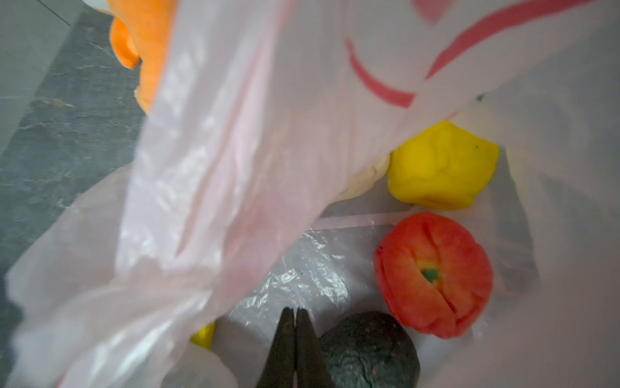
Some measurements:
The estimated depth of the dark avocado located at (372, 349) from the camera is six inches.
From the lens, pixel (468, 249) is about five inches away.
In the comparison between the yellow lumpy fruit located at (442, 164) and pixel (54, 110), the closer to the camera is the yellow lumpy fruit located at (442, 164).
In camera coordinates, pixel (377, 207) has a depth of eight inches.
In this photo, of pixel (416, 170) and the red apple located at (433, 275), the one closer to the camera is the red apple located at (433, 275).
